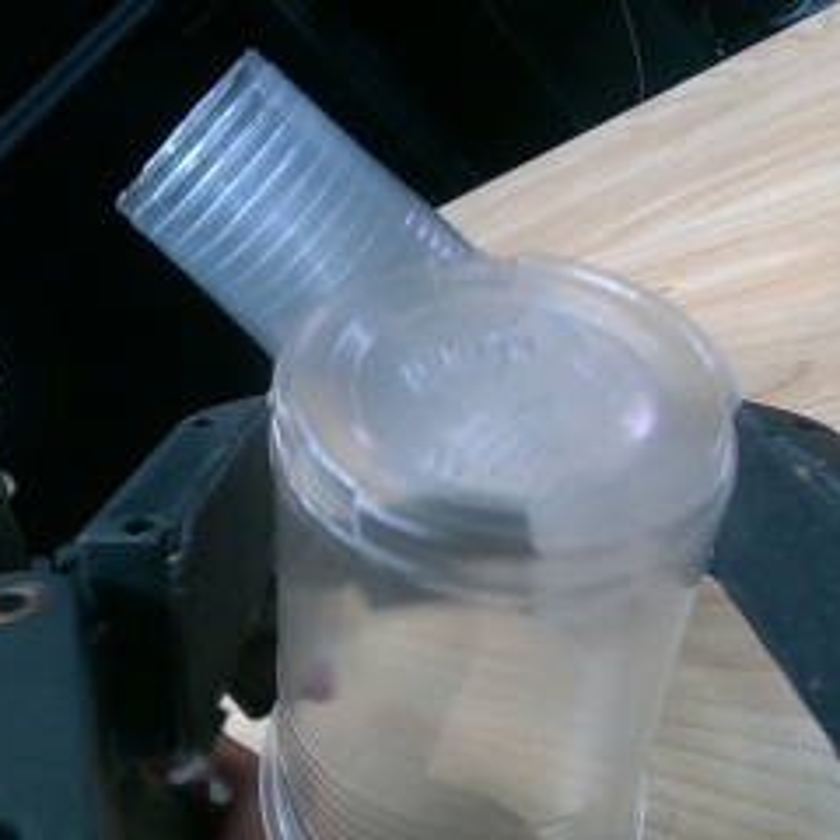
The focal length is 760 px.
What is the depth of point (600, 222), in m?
0.42
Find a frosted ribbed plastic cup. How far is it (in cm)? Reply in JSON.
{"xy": [264, 201], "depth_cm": 16.8}
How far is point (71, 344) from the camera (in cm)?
111.0
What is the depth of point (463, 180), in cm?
157.5
